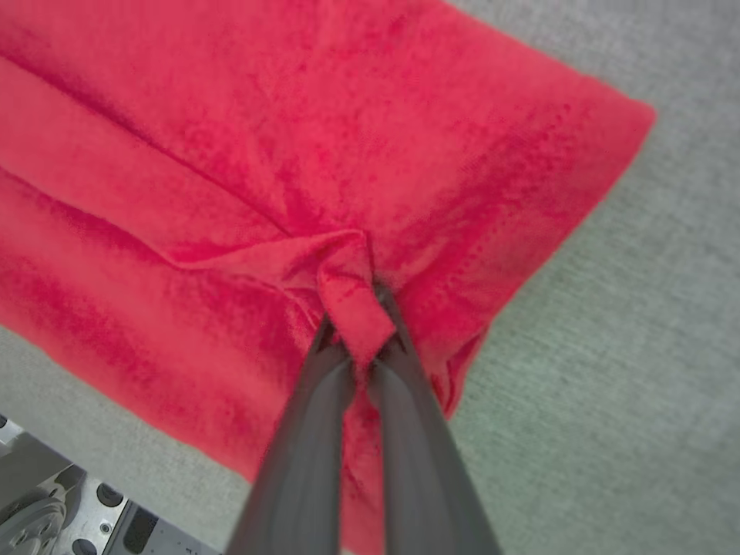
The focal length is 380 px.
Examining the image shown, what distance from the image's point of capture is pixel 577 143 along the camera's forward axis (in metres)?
0.089

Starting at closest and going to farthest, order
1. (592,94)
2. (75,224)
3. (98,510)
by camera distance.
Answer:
(592,94) < (75,224) < (98,510)

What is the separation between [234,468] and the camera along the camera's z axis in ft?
0.377

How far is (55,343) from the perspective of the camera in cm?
11.3

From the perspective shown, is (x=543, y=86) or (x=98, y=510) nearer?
(x=543, y=86)

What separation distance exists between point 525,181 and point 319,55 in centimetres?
6.0

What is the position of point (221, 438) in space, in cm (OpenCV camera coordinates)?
(-4.5, 4.9, 11.3)

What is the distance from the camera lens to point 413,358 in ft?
0.256

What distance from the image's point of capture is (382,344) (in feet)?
0.269

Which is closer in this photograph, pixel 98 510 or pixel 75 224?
pixel 75 224

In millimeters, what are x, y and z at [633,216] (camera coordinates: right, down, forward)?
(65, -15, 93)

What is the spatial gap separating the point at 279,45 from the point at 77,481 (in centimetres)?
44.2

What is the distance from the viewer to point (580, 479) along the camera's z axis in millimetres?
105

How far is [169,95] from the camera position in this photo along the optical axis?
100mm

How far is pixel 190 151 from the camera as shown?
101mm

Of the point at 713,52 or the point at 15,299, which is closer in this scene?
the point at 713,52

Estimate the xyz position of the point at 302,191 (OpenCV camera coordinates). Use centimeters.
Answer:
(-1.8, -2.3, 10.0)

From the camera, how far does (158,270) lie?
4.14 inches

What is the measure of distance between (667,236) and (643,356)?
0.031m

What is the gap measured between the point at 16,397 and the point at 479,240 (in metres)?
0.164

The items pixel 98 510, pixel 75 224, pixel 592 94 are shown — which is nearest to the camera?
pixel 592 94

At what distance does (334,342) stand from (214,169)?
0.058m
